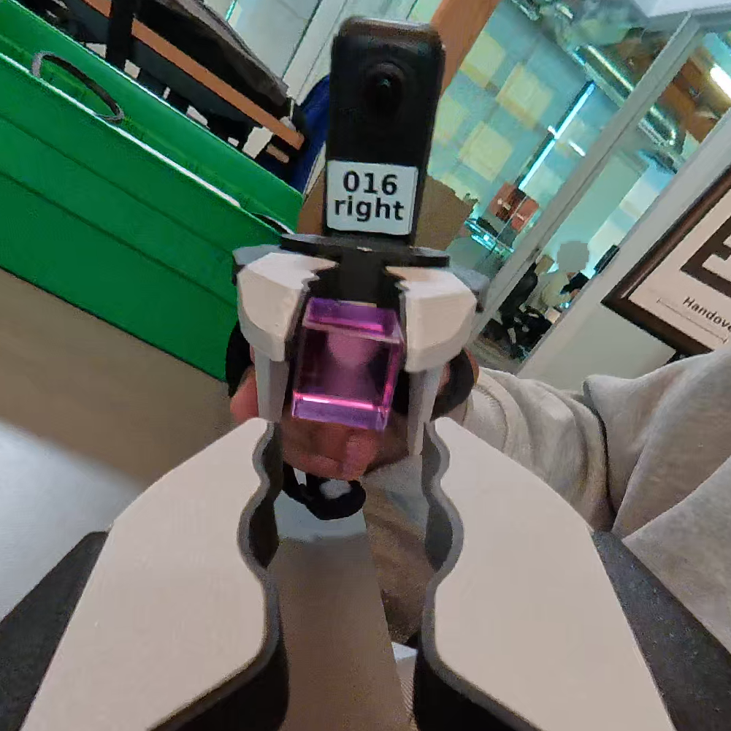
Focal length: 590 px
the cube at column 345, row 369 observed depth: 5.8 inches
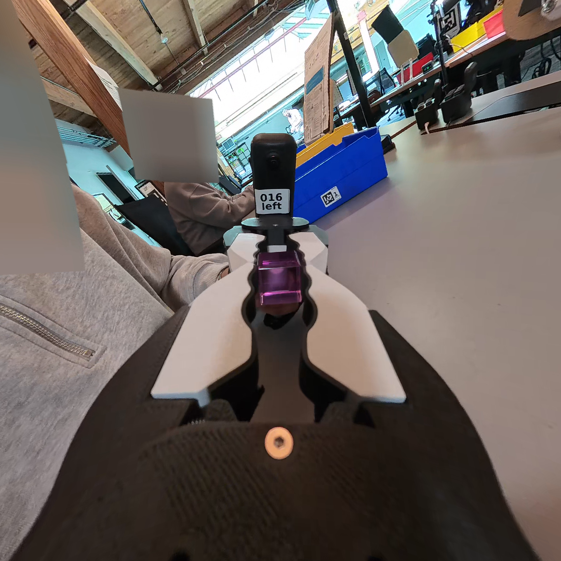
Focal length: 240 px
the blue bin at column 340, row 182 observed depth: 20.2 inches
